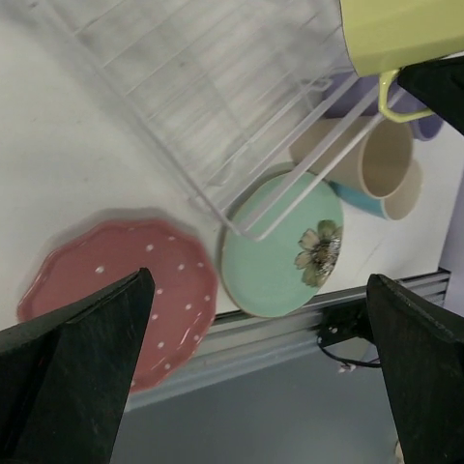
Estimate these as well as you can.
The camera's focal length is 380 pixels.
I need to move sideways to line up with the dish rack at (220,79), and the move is 2.1 inches to the left.
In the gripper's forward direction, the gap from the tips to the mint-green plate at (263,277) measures 7.5 inches.
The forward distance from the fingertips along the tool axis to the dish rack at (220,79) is 11.5 inches.
